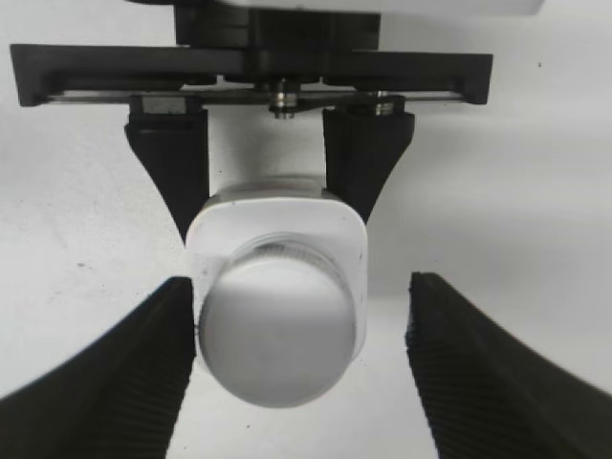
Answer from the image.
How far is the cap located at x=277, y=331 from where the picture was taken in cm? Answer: 11.2 cm.
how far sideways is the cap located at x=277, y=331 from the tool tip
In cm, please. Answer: Left 0.6 cm.
